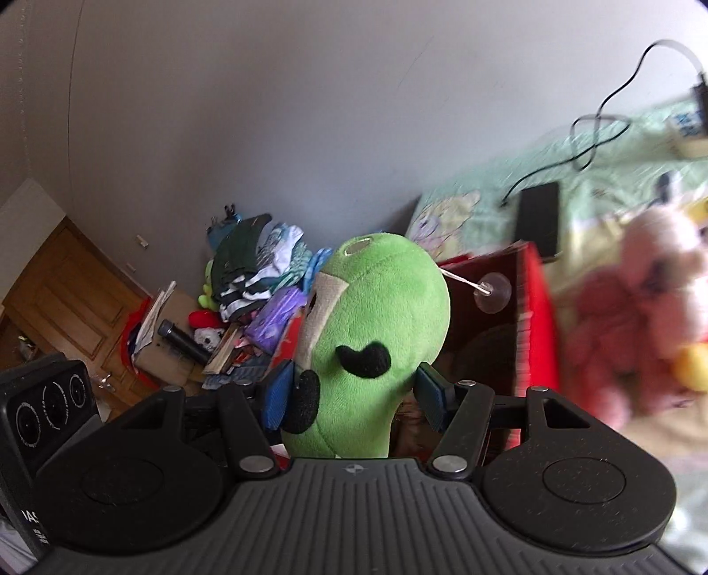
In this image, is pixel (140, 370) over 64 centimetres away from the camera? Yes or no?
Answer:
yes
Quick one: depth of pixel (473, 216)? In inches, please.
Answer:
20.6
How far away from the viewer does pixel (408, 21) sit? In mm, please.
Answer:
428
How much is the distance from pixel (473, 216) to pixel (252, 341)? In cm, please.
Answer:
51.6
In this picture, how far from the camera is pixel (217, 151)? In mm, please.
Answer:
832
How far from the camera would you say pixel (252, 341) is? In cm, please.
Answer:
69.5
